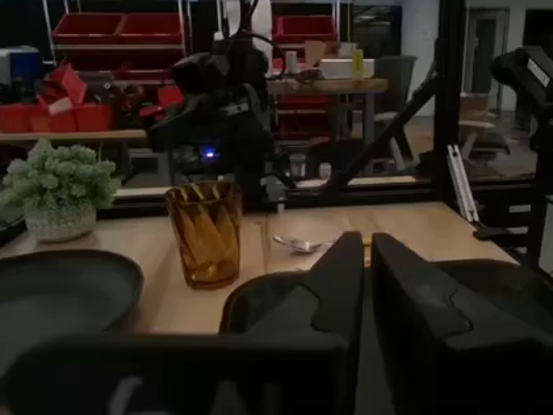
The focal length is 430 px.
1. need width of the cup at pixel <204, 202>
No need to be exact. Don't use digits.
Three inches.
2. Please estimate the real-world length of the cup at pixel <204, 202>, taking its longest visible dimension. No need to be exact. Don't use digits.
Five inches.
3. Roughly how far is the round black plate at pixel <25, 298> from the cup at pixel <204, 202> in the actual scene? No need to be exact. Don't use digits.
Ten inches.
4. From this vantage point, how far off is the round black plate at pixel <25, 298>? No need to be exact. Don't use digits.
Twenty inches.
